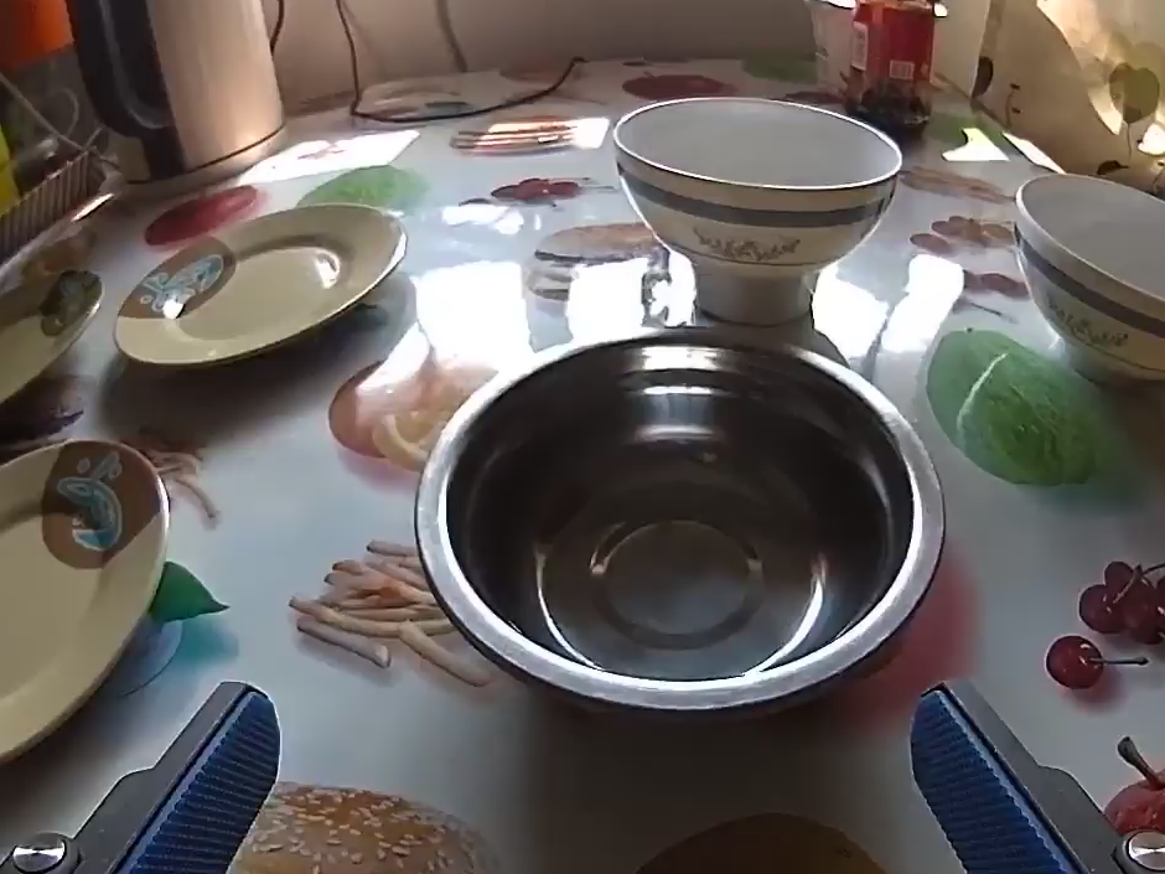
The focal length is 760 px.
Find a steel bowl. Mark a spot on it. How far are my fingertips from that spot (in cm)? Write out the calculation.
Where the fingertips would meet: pixel (597, 677), depth ≈ 12.9 cm
Steel bowl: pixel (671, 516), depth ≈ 22.3 cm
Ahead = object depth - fingertip depth = 22.3 - 12.9 = 9.4 cm
Right of the fingertips ≈ 2.2 cm
Down from the fingertips ≈ -2.2 cm
Distance = √(ahead² + right² + down²) = √(9.4² + 2.2² + (-2.2)²) = 9.9 cm
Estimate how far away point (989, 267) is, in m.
0.328
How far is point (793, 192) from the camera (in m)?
0.229
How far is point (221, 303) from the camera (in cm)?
33.1
